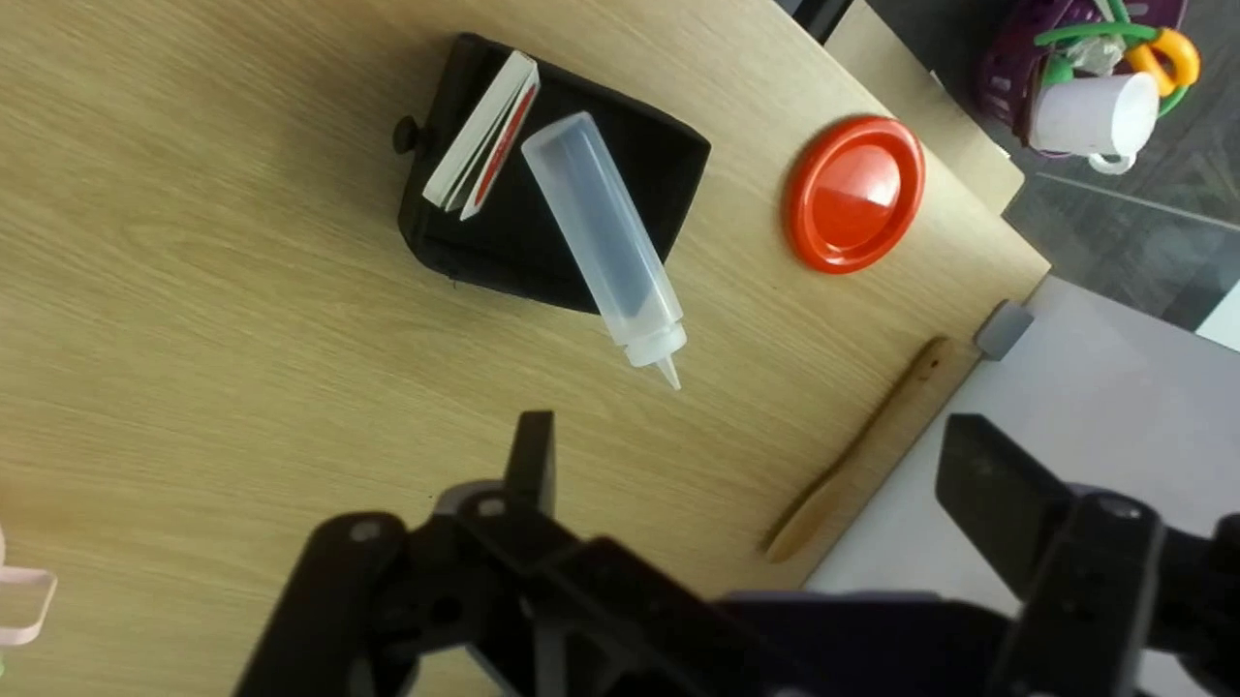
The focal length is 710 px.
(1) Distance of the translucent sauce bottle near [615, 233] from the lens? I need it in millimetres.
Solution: 446 millimetres
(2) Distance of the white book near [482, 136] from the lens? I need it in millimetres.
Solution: 375 millimetres
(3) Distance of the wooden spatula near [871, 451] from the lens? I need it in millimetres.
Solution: 757 millimetres
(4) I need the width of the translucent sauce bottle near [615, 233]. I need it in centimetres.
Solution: 5.0 centimetres
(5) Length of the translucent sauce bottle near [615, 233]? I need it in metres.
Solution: 0.194 metres
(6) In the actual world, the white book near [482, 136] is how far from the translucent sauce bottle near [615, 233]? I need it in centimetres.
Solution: 10.7 centimetres
